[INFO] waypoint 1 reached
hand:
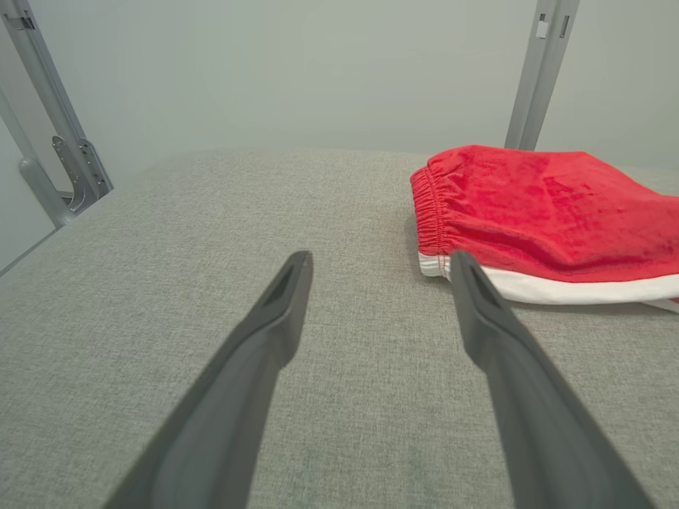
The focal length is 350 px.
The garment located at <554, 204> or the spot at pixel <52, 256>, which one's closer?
Should be the garment located at <554, 204>.
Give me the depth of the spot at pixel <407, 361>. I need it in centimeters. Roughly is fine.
Its depth is about 19 cm.
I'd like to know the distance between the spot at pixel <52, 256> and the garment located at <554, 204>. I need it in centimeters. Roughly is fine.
Just about 37 cm.
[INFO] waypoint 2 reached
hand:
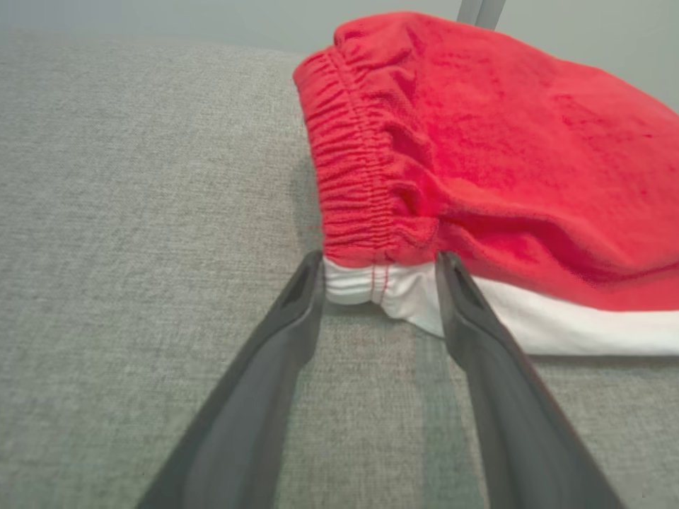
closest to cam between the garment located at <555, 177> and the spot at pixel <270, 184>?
Closer: the garment located at <555, 177>
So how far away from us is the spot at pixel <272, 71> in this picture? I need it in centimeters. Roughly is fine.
Close to 21 cm.
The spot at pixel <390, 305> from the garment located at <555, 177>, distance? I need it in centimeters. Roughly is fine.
Around 7 cm, point to point.
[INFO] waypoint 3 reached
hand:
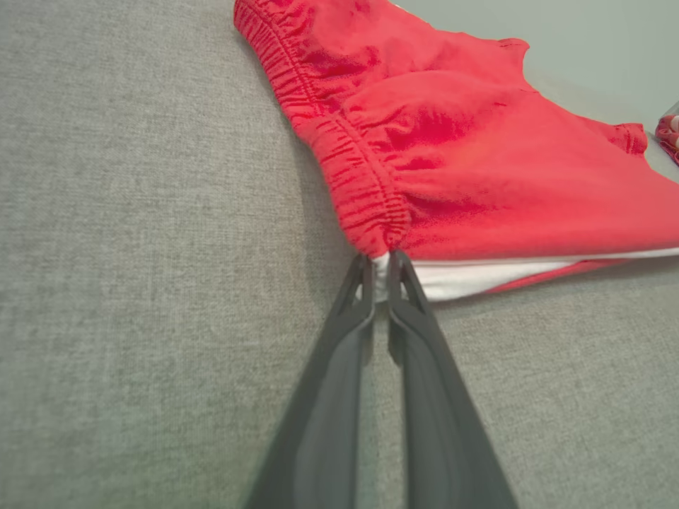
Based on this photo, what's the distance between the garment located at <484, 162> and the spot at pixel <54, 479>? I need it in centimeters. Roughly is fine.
That's roughly 19 cm.
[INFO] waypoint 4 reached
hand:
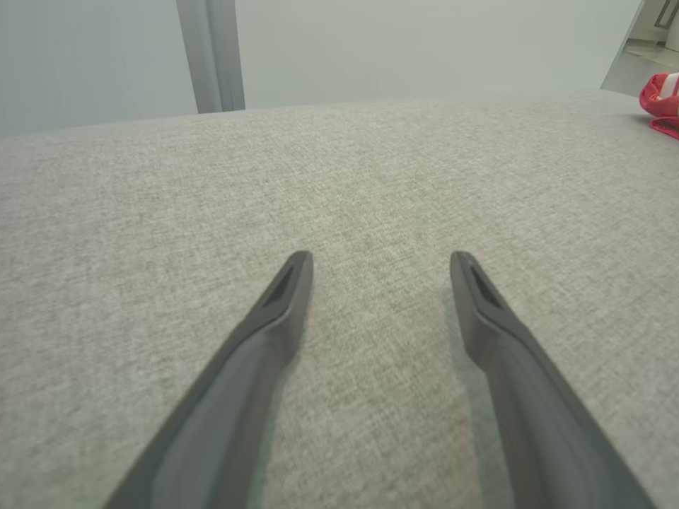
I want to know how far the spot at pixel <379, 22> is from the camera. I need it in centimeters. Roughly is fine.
51 cm, roughly.
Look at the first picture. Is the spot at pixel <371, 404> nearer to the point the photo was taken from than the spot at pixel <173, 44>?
Yes
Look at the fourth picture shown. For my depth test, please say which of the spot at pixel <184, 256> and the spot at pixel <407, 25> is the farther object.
The spot at pixel <407, 25> is farther.
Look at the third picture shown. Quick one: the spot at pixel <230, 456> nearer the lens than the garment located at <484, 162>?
Yes
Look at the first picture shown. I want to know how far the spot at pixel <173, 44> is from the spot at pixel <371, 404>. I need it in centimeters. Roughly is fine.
72 cm or so.
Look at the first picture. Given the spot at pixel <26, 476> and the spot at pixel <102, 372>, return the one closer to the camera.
The spot at pixel <26, 476> is nearer.
